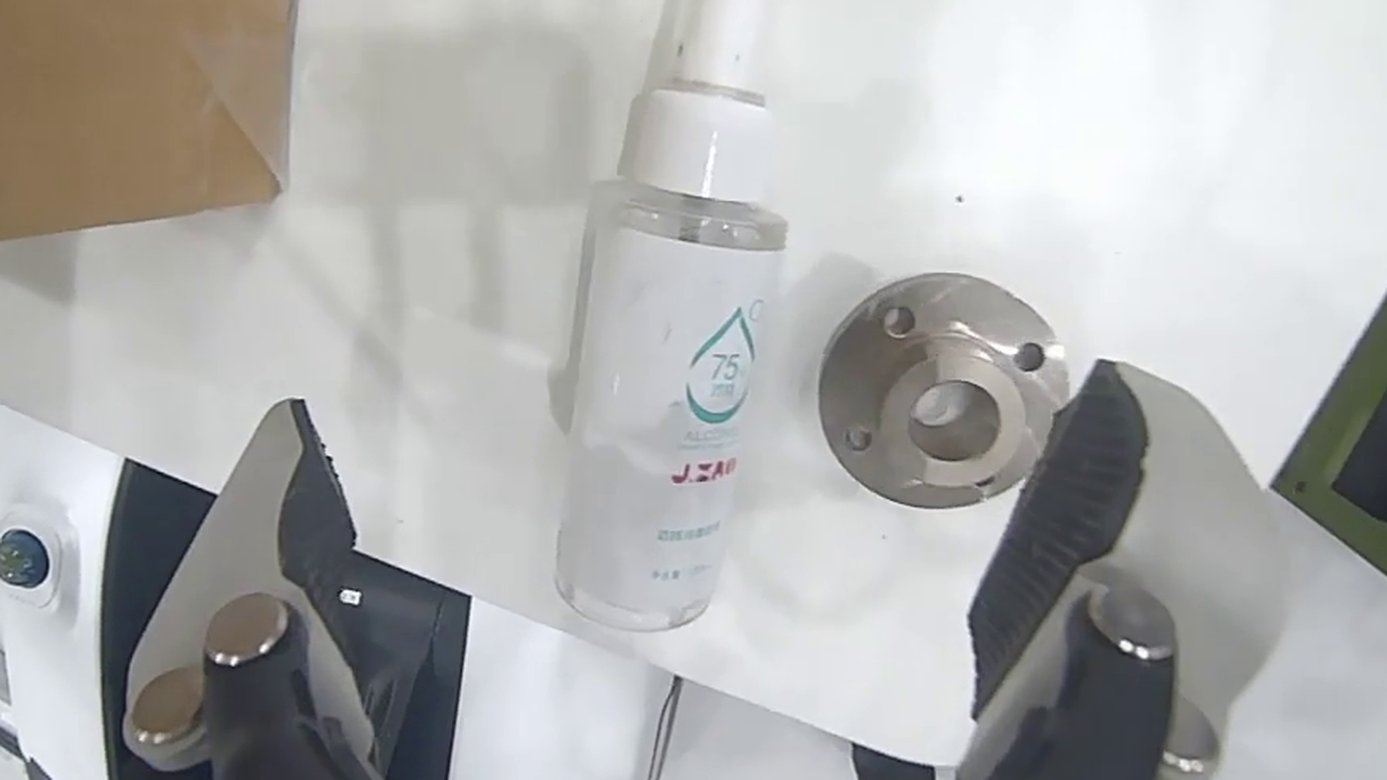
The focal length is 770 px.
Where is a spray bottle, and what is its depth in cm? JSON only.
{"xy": [671, 358], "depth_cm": 15.2}
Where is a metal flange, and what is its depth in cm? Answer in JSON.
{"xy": [943, 393], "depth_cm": 16.8}
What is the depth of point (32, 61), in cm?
12.0
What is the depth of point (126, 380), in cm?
22.5
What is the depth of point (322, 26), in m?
0.183
